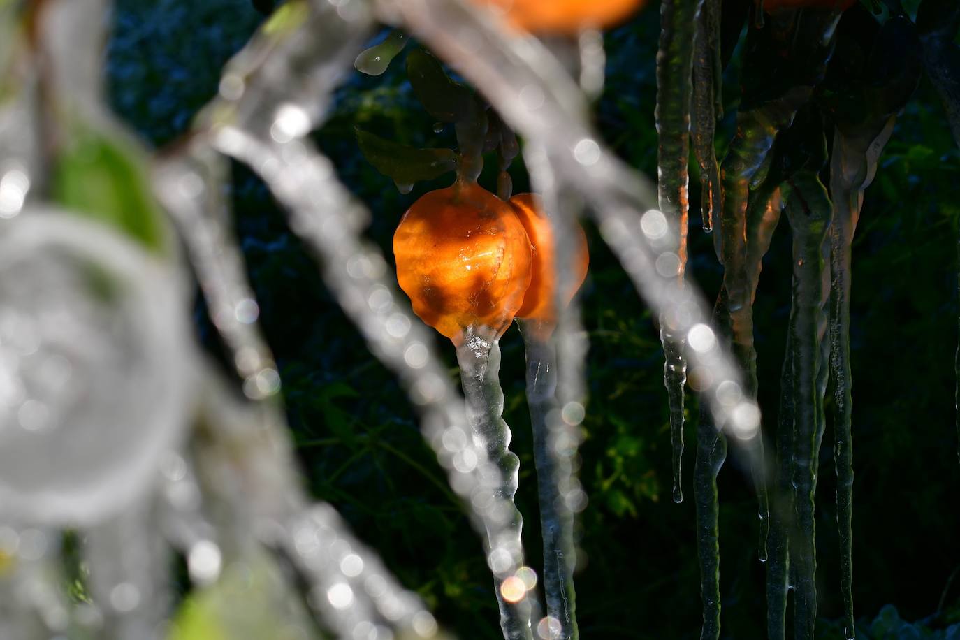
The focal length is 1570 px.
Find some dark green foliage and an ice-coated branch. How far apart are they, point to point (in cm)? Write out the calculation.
Dark green foliage: pixel (405, 159), depth ≈ 74.1 cm
Ice-coated branch: pixel (217, 257), depth ≈ 44.2 cm
Gap in the image plane ≈ 7.0 cm
Depth gap = 74.1 - 44.2 = 29.9 cm
Total distance = √(gap in the image plane² + depth gap²) = √(7.0² + 29.9²) = 30.7 cm
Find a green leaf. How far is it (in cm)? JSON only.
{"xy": [110, 186], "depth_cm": 38.4}
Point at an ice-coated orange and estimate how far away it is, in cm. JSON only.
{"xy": [462, 259], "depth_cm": 70.6}
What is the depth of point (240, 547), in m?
0.415
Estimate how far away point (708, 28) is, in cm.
64.6
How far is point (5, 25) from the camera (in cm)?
39.1
